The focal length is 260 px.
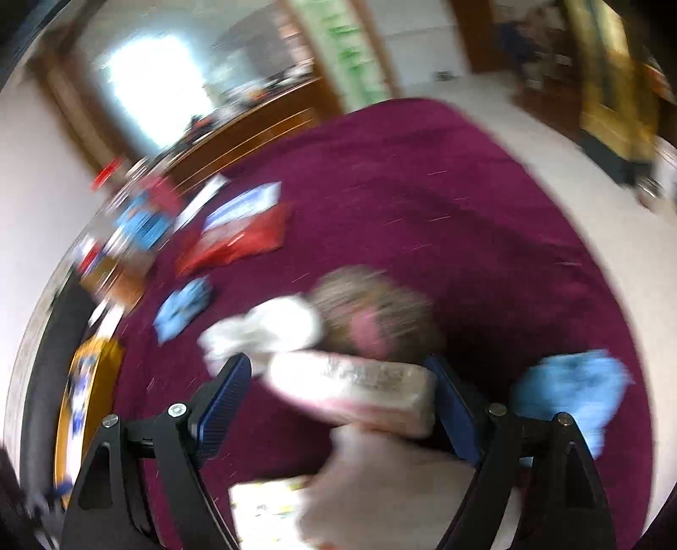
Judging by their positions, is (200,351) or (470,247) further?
(200,351)

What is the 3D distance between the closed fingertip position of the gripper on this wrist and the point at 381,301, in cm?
3.5

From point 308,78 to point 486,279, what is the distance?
106.6 cm

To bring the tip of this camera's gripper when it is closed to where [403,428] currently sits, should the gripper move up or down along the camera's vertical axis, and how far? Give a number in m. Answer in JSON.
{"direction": "down", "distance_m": 0.022}

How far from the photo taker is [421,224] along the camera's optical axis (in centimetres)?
20.8

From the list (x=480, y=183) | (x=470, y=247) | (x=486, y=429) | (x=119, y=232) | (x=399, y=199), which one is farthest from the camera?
(x=119, y=232)

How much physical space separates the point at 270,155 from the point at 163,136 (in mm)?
1192

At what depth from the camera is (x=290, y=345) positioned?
132 mm

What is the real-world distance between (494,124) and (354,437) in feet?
8.26

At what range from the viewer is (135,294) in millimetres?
351

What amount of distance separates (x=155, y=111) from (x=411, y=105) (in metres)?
1.42

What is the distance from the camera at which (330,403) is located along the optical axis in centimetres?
9.7

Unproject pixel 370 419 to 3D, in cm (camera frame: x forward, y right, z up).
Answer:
(9.4, 1.3, -5.4)

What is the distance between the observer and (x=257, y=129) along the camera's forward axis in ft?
3.04

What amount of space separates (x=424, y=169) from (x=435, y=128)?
0.12m

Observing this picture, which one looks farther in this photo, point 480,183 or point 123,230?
point 123,230

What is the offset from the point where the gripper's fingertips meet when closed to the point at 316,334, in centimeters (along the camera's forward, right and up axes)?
(0.3, -1.2, 1.1)

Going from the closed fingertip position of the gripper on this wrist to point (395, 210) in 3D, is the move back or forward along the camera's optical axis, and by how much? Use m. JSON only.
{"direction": "forward", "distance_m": 0.103}

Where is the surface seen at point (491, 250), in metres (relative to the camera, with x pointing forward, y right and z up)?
(0.162, 0.110, 0.025)

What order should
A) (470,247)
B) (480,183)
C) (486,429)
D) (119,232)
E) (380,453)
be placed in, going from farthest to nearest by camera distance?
(119,232), (480,183), (470,247), (380,453), (486,429)

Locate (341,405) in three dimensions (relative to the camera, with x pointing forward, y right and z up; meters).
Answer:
(0.095, 0.002, -0.048)

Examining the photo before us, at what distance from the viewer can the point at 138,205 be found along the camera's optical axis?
0.40m

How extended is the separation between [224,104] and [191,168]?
1.165ft

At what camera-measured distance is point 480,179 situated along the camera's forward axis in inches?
8.17

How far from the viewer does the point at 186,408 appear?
6.9 cm

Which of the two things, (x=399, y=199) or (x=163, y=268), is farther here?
(x=163, y=268)

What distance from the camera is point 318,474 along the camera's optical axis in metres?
0.12
